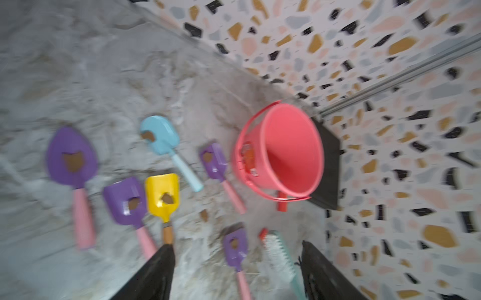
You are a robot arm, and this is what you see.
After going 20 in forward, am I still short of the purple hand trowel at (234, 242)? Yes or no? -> No
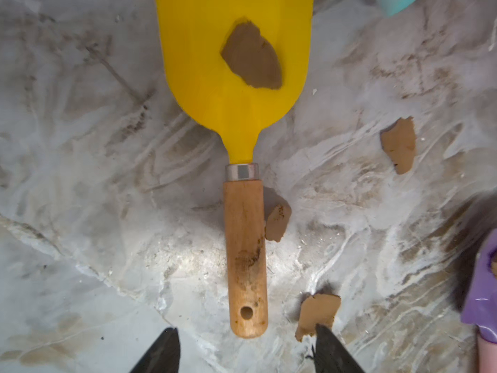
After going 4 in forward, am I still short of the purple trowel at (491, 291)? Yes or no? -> No
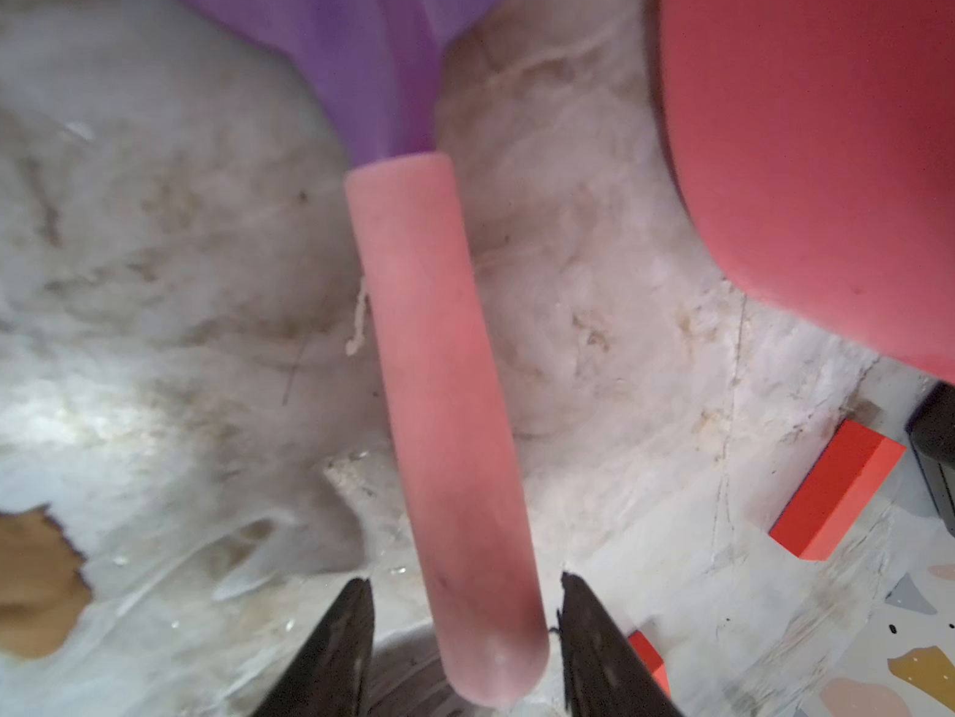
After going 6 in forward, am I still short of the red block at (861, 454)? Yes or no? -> No
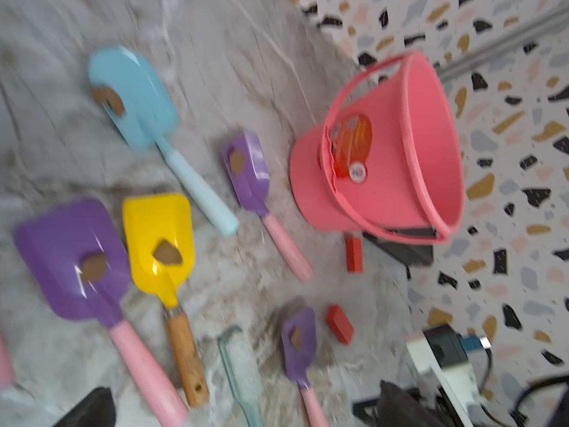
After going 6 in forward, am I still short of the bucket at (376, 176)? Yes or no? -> Yes
